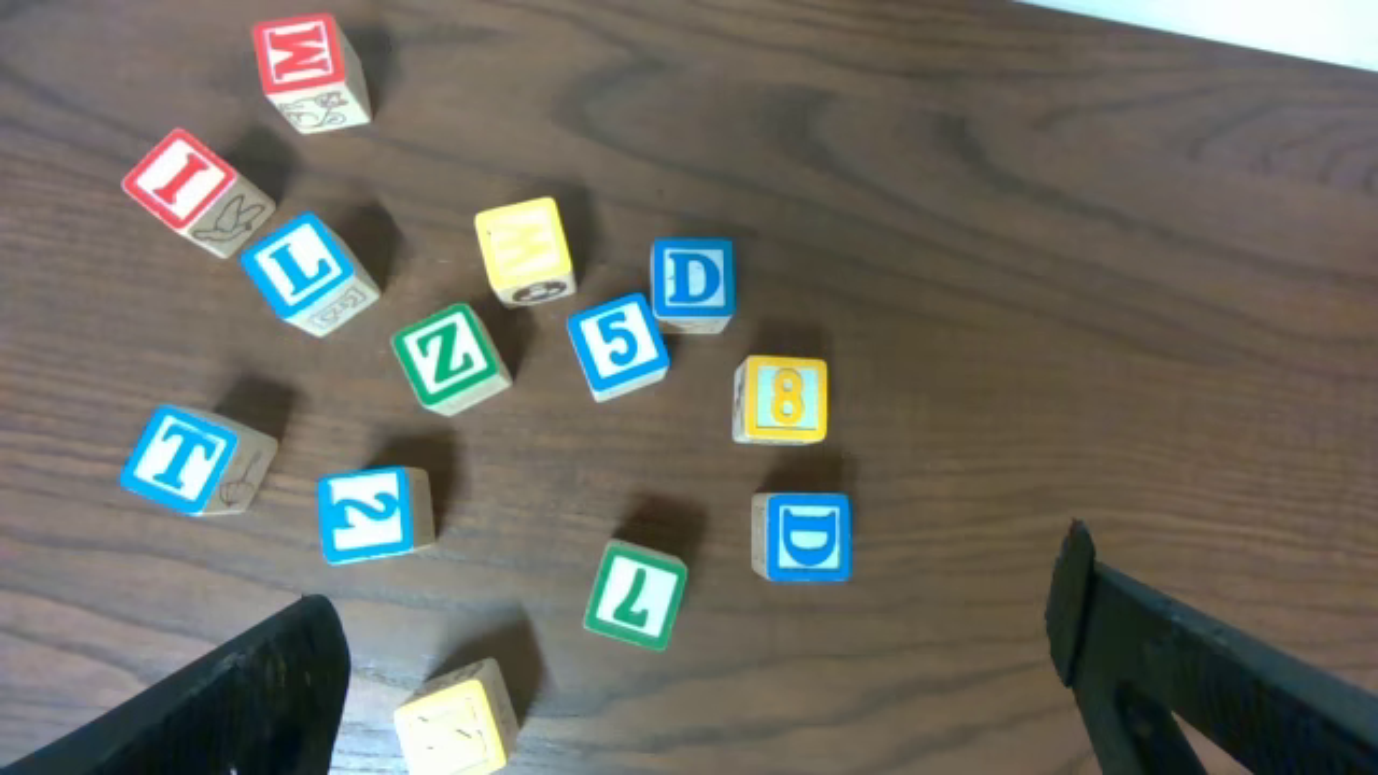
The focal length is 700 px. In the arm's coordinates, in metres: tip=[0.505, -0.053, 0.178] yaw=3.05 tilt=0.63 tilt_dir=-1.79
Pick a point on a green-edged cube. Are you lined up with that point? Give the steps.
Green-edged cube: pixel (642, 578)
Going straight down, the gripper lands at: (639, 569)
Offset right in the image ≈ 0.001 m
Offset up in the image ≈ -0.003 m
Image right, in the arm's axes = (cos(yaw), sin(yaw)) = (cos(3.05), sin(3.05)) = (-0.996, 0.091)
Image up, in the arm's axes = (-sin(yaw), cos(yaw)) = (-0.091, -0.996)
Move = offset right · image right + offset up · image up = 0.001 · (-0.996, 0.091) + (-0.003) · (-0.091, -0.996) = (-0.001, 0.003) m
Goal = tip + move = (0.505, -0.053) + (-0.001, 0.003) = (0.504, -0.050) m
Length of the move = √((-0.001)² + 0.003²) = 0.003 m
Lined up (within 0.02 m)? 0.003 < 0.02, so yes
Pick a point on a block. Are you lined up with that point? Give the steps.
Block: pixel (184, 184)
Going straight down, the gripper lands at: (639, 569)
Offset right in the image ≈ -0.168 m
Offset up in the image ≈ 0.133 m
Image right, in the arm's axes = (cos(yaw), sin(yaw)) = (cos(3.05), sin(3.05)) = (-0.996, 0.091)
Image up, in the arm's axes = (-sin(yaw), cos(yaw)) = (-0.091, -0.996)
Move = offset right · image right + offset up · image up = -0.168 · (-0.996, 0.091) + 0.133 · (-0.091, -0.996) = (0.155, -0.148) m
Goal = tip + move = (0.505, -0.053) + (0.155, -0.148) = (0.660, -0.201) m
Length of the move = √(0.155² + (-0.148)²) = 0.214 m
Lined up (within 0.02 m)? 0.214 ≥ 0.02, so no
